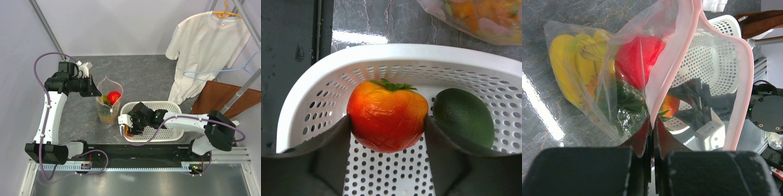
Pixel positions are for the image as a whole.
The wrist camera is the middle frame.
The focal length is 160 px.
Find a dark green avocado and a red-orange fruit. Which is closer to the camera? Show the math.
Dark green avocado: at (463, 116), depth ≈ 16.1 cm
Red-orange fruit: at (383, 108), depth ≈ 12.4 cm
Compare the depths: 12.4 < 16.1
Answer: red-orange fruit
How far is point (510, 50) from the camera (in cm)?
21.9
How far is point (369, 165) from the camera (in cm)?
21.0
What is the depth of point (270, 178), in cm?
4.9
